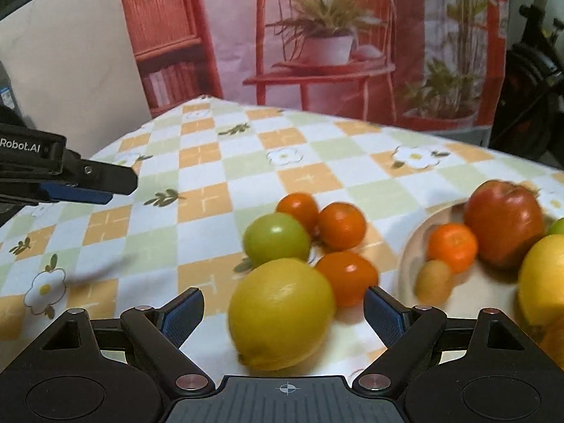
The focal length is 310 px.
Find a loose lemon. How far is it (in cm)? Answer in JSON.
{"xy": [282, 315], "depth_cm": 14.7}
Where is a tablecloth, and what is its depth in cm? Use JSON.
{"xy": [199, 244], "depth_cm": 26.1}
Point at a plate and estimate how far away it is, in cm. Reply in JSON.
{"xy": [415, 244], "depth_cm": 20.5}
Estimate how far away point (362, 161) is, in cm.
34.2
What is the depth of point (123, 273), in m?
0.241
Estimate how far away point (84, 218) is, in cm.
30.9
